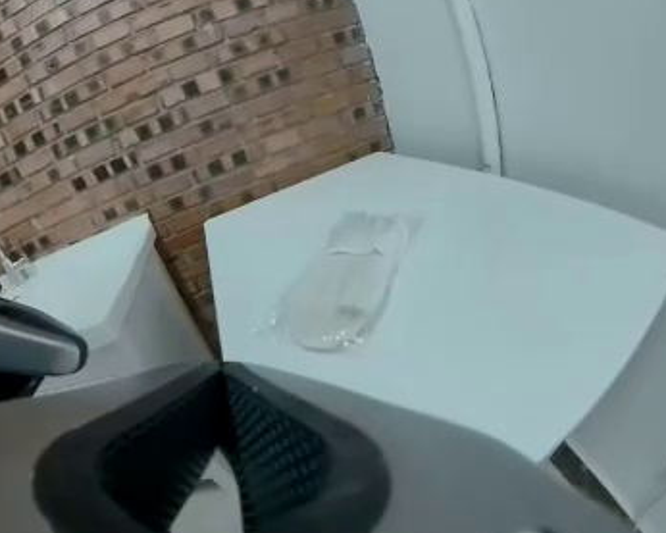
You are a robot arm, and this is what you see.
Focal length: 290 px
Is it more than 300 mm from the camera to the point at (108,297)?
yep
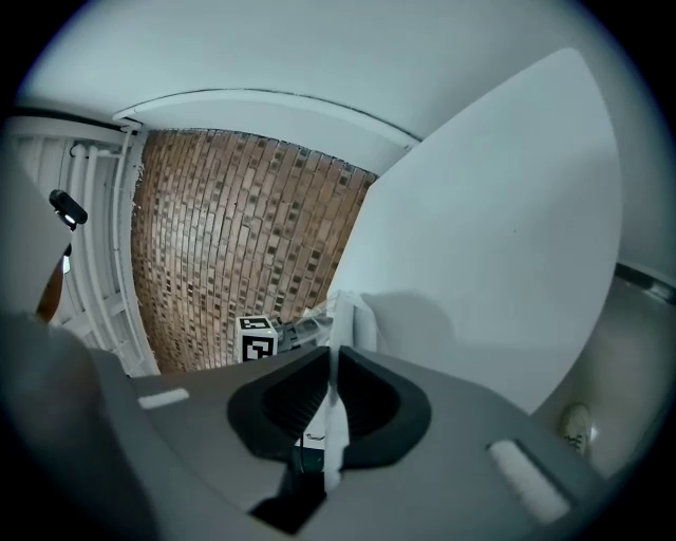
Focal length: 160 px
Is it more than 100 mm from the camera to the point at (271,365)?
nope
